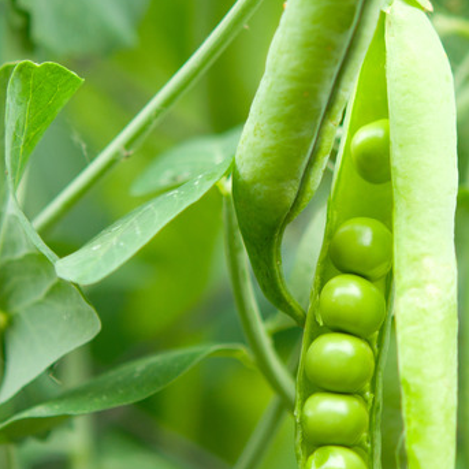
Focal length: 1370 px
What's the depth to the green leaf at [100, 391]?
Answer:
approx. 18.9 centimetres
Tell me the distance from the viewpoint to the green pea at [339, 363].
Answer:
approx. 16.6 centimetres
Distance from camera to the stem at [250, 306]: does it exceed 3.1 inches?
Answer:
yes
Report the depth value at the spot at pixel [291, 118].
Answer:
approx. 15.8 centimetres
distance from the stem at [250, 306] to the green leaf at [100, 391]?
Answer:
approx. 2.4 centimetres
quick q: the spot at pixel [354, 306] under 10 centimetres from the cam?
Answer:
no
